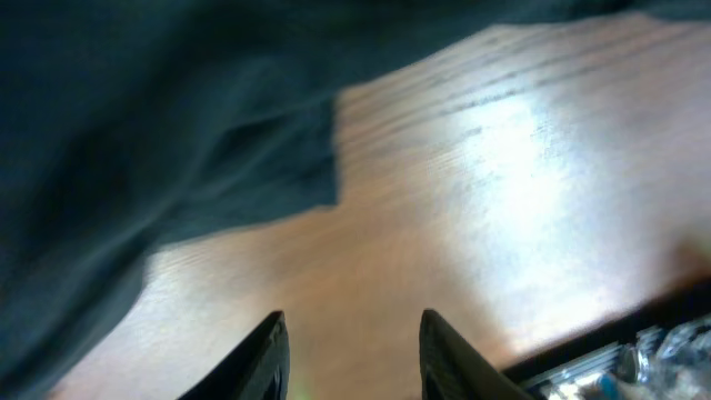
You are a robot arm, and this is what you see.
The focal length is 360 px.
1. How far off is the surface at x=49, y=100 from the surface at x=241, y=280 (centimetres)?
Looks like 11.7 cm.
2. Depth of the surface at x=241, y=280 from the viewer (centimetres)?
20.0 cm, roughly.
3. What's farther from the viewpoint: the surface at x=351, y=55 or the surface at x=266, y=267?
The surface at x=266, y=267 sits farther back.
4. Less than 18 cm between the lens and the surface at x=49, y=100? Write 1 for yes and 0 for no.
1
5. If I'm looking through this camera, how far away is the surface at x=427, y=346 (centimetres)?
Around 8.4 cm.
